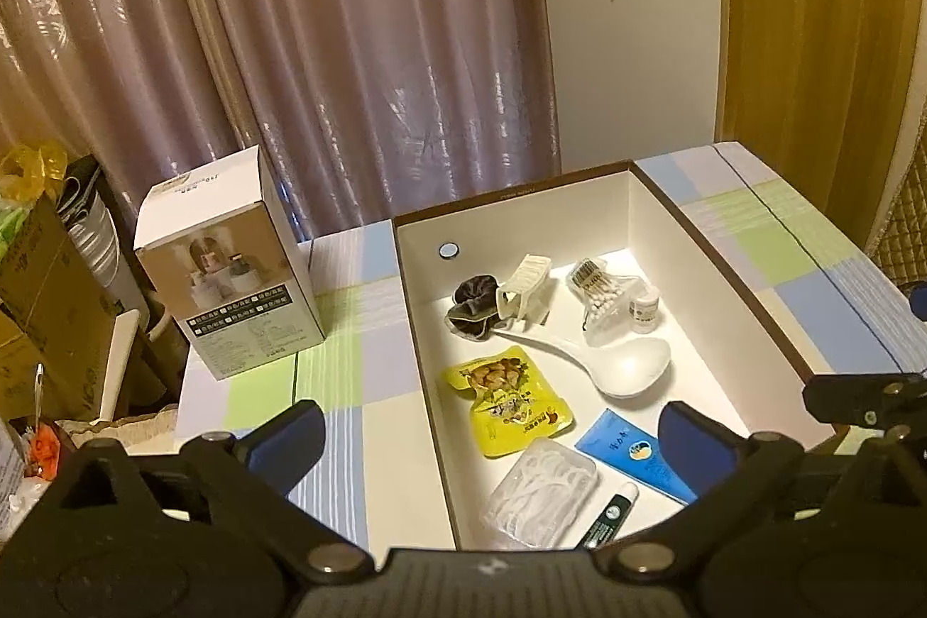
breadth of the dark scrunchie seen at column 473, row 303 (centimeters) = 4
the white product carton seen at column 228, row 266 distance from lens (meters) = 0.44
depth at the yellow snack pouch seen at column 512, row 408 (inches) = 17
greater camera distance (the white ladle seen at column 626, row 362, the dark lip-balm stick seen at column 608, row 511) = white ladle
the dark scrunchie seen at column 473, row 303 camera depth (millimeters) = 494
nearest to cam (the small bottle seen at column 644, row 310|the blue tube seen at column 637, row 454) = blue tube
